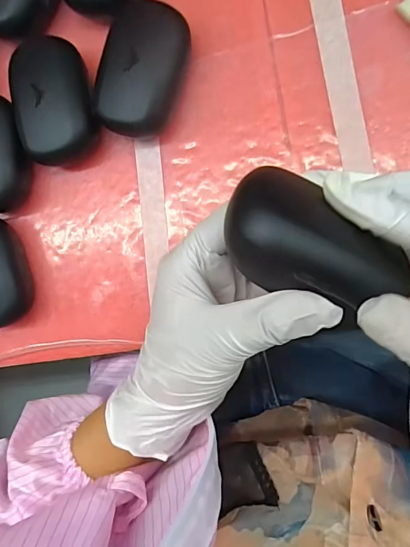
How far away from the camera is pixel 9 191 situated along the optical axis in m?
0.305

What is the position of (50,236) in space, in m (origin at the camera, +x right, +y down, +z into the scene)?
(-0.124, -0.030, 0.321)

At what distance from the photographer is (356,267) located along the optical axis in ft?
0.521

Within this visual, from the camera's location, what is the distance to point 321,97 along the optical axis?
0.278 metres

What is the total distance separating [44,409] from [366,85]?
314 mm

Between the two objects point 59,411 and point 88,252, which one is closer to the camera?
point 59,411

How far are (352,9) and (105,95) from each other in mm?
174

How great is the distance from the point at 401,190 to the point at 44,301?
270mm

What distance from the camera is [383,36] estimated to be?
0.268 meters

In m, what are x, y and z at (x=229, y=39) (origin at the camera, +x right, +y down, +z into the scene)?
(0.017, -0.164, 0.287)

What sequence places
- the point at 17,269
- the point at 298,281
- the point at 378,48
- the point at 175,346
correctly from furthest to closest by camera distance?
the point at 17,269 → the point at 378,48 → the point at 175,346 → the point at 298,281

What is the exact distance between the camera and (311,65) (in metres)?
0.278

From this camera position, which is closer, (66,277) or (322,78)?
(322,78)

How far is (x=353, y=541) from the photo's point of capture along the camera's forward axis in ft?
0.566

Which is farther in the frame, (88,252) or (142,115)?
(88,252)

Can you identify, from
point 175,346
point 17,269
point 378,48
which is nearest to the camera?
point 175,346

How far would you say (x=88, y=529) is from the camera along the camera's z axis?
7.07 inches

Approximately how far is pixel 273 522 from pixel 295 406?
0.134 m

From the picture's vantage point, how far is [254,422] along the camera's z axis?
298 mm

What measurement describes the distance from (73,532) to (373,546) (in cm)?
13.4

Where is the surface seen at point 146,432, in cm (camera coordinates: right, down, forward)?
(-3.1, 8.4, 20.9)

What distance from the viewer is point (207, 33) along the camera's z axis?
0.946 feet

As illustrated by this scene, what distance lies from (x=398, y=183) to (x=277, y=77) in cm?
14.1
